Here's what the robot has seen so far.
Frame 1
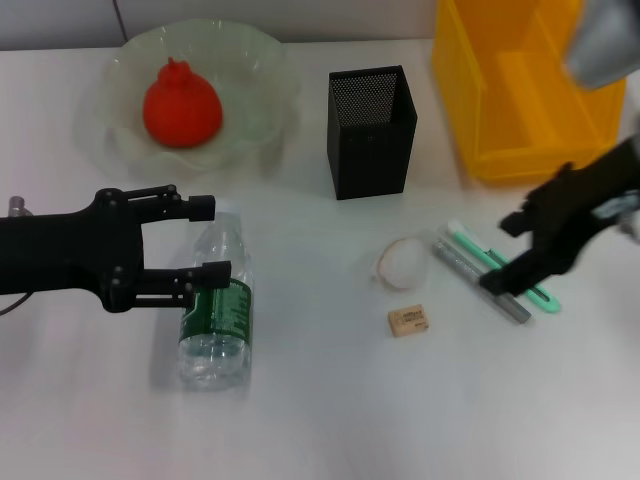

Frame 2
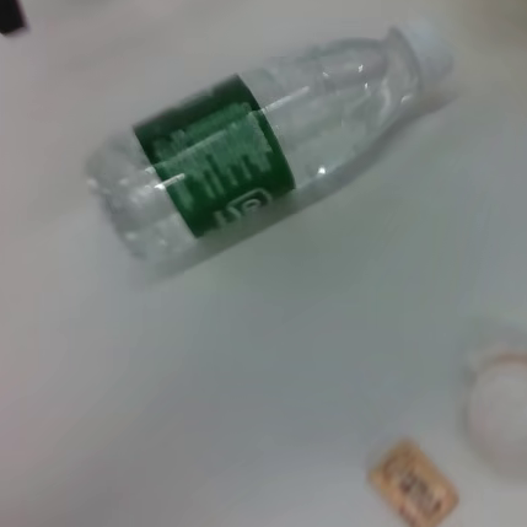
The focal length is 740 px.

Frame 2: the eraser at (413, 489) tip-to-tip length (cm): 3
